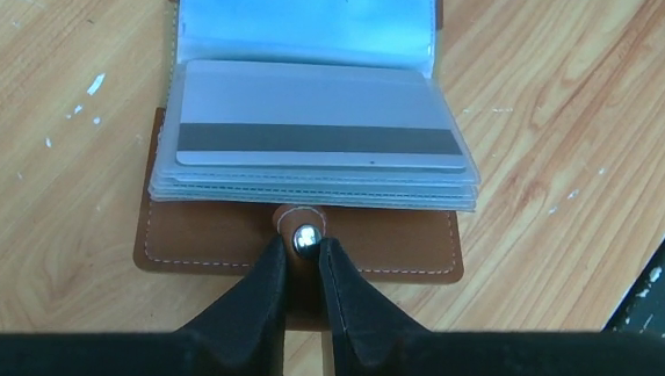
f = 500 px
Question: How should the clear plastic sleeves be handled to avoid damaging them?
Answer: Gently, without pulling or creasing them

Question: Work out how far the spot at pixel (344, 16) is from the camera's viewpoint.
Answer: 18.3 cm

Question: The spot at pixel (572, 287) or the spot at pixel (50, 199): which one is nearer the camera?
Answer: The spot at pixel (50, 199)

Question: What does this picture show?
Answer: A robot gripper reaches toward the metal snap of an open brown card holder with clear plastic sleeves, lying on a wood-grain surface.

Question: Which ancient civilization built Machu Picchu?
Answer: The Inca

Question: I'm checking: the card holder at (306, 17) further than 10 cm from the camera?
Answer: Yes

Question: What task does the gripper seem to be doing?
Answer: Handling the card holder's snap strap

